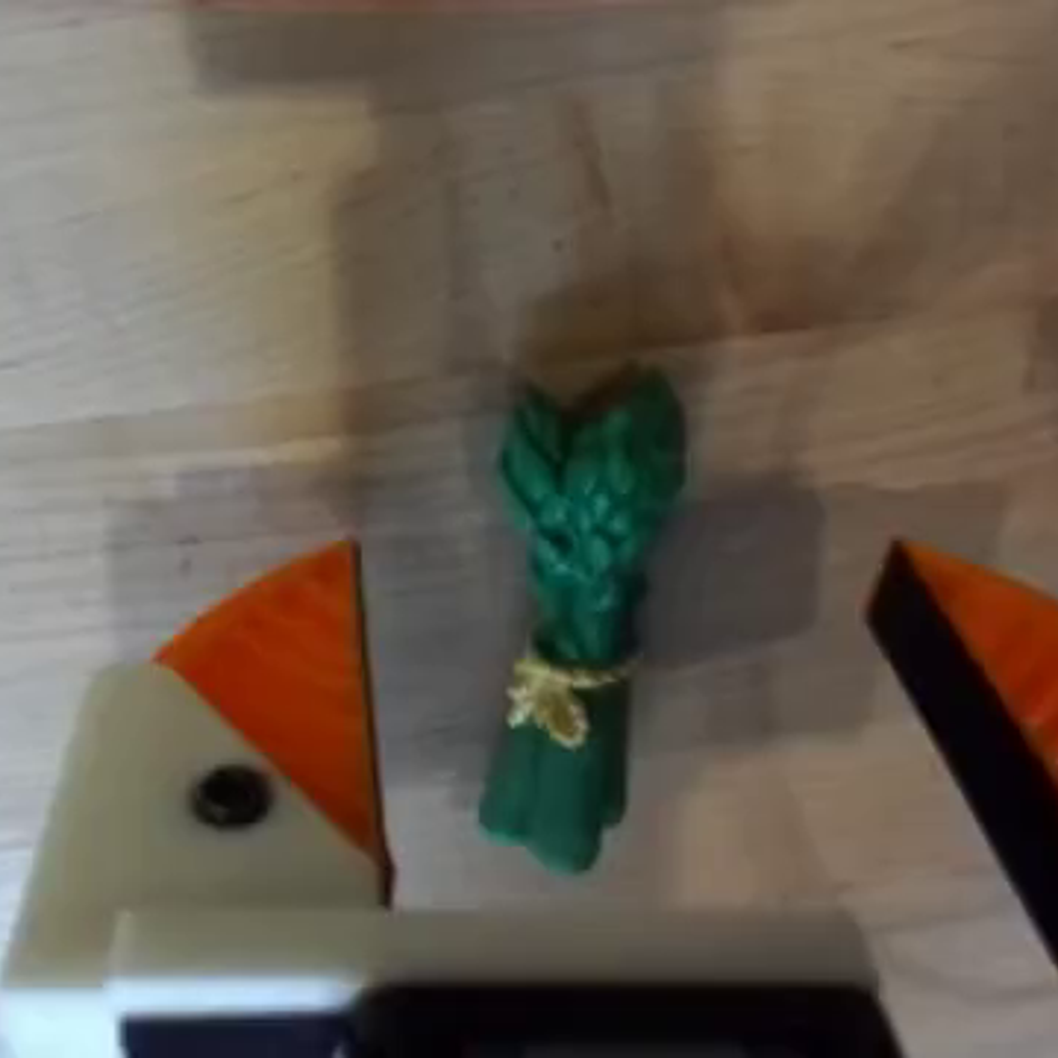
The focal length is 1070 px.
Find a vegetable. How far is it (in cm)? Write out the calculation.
Pixel: (580, 653)
Endpoints: (571, 871), (595, 390)
Apparent span = sqrt((595 - 571)^2 + (871 - 390)^2) = 482 px
Real span ≈ 9.6 cm
Distance from the camera = focal length * real span / apparent span = 1070 * 9.6 / 482 = 21.3 cm
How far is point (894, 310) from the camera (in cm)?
20.2
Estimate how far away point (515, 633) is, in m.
0.221
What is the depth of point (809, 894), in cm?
25.8
